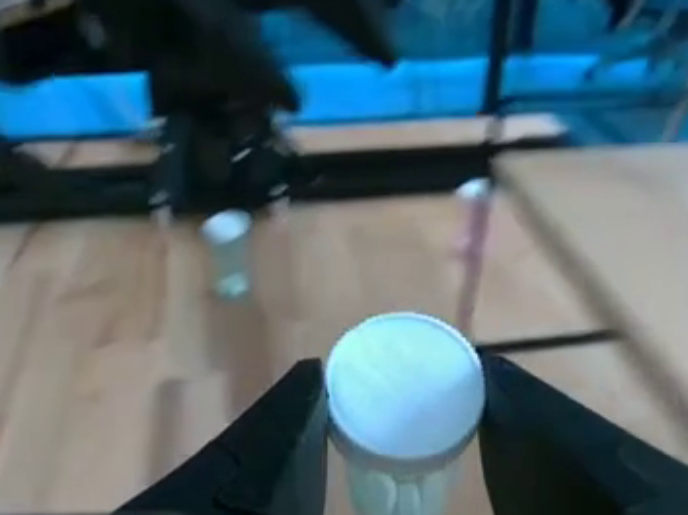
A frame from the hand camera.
Compared with the fingertips, the white cap at (x=402, y=393) sits off to the side by 0.2 centimetres left.
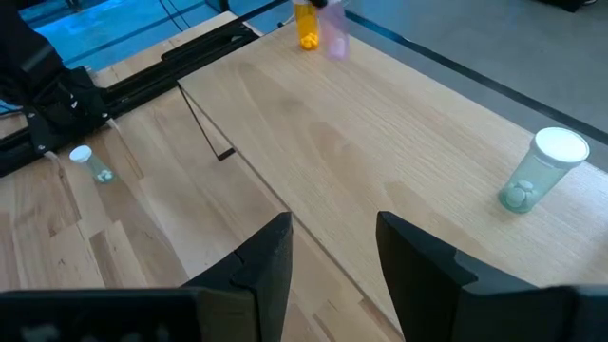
Compared with the fingertips, the teal bottle at (x=538, y=170) sits off to the side by 12.8 centimetres right.
